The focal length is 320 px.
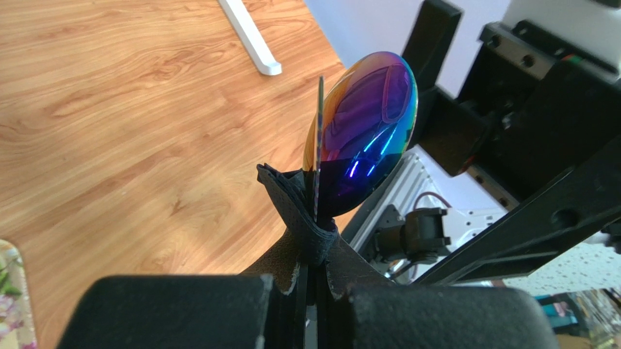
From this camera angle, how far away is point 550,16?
145 millimetres

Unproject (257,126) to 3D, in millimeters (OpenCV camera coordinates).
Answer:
(-93, -82, 507)

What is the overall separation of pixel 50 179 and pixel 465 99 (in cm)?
38.1

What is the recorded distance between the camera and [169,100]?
42.1cm

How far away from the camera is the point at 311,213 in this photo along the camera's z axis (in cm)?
9.7

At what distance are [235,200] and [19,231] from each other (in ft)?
0.74

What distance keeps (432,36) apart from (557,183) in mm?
95

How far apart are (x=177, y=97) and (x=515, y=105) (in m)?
0.40

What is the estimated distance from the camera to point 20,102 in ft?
1.03

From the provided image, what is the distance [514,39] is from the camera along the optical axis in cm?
15.6

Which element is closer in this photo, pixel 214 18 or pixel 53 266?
pixel 53 266

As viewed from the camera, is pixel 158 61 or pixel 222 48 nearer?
pixel 158 61

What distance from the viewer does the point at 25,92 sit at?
0.32 metres

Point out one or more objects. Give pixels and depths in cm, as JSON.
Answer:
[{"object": "spoon", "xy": [368, 123], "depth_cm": 9.7}]

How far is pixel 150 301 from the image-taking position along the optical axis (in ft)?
0.10

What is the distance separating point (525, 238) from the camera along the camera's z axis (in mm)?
137

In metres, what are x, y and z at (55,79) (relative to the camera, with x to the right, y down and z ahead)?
(-0.283, -0.107, 0.340)

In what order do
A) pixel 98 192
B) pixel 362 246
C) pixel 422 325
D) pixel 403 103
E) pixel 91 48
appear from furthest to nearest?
pixel 362 246 > pixel 91 48 > pixel 98 192 > pixel 403 103 > pixel 422 325
